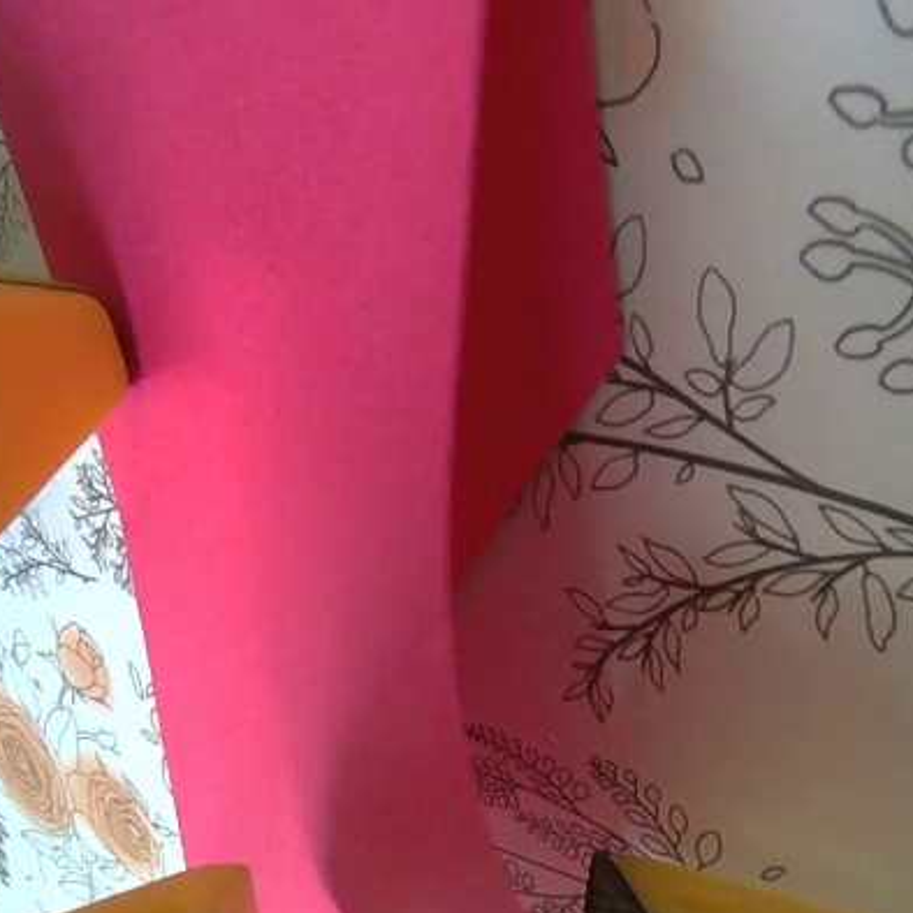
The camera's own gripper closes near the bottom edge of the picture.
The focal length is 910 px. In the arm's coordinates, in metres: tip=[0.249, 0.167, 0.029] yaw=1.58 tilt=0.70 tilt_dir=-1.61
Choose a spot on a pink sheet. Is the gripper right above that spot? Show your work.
Pink sheet: at (367, 325)
Going straight down, the gripper lands at: (542, 794)
Offset right in the image ≈ -0.021 m
Offset up in the image ≈ 0.054 m
Image right, in the arm's axes = (cos(yaw), sin(yaw)) = (cos(1.58), sin(1.58)) = (-0.009, 1.000)
Image up, in the arm's axes = (-sin(yaw), cos(yaw)) = (-1.000, -0.009)
Move = offset right × image right + offset up × image up = -0.021 × (-0.009, 1.000) + 0.054 × (-1.000, -0.009) = (-0.054, -0.021) m
Goal = tip + move = (0.249, 0.167) + (-0.054, -0.021) = (0.195, 0.146) m
Length of the move = √((-0.054)² + (-0.021)²) = 0.058 m
Lined up (within 0.02 m)? 0.058 ≥ 0.02, so no
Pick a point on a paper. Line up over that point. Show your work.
Paper: at (805, 631)
Going straight down, the gripper lands at: (542, 794)
Offset right in the image ≈ 0.027 m
Offset up in the image ≈ 0.031 m
Image right, in the arm's axes = (cos(yaw), sin(yaw)) = (cos(1.58), sin(1.58)) = (-0.009, 1.000)
Image up, in the arm's axes = (-sin(yaw), cos(yaw)) = (-1.000, -0.009)
Move = offset right × image right + offset up × image up = 0.027 × (-0.009, 1.000) + 0.031 × (-1.000, -0.009) = (-0.031, 0.027) m
Goal = tip + move = (0.249, 0.167) + (-0.031, 0.027) = (0.218, 0.194) m
Length of the move = √((-0.031)² + 0.027²) = 0.041 m
Lined up to begin with (within 0.02 m)? 0.041 ≥ 0.02, so no
